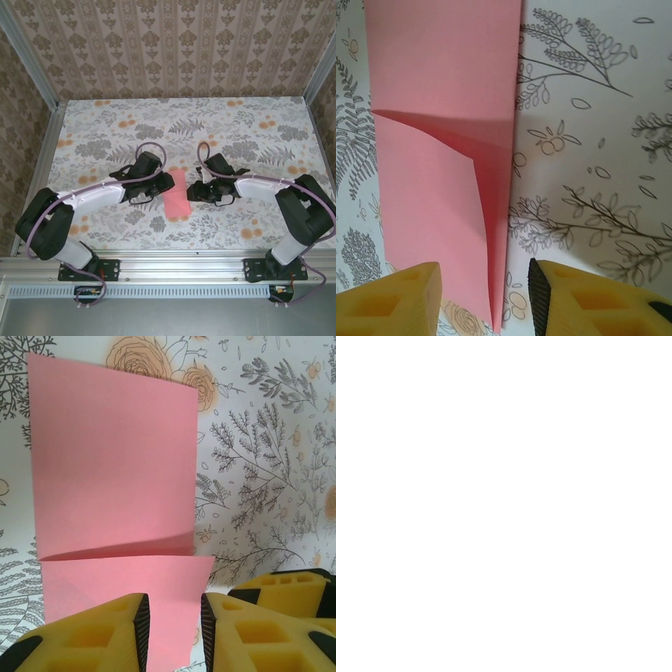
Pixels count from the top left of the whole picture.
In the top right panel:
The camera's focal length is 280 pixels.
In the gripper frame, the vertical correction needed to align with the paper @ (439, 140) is 29 mm up.
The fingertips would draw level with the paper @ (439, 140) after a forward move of 54 mm.
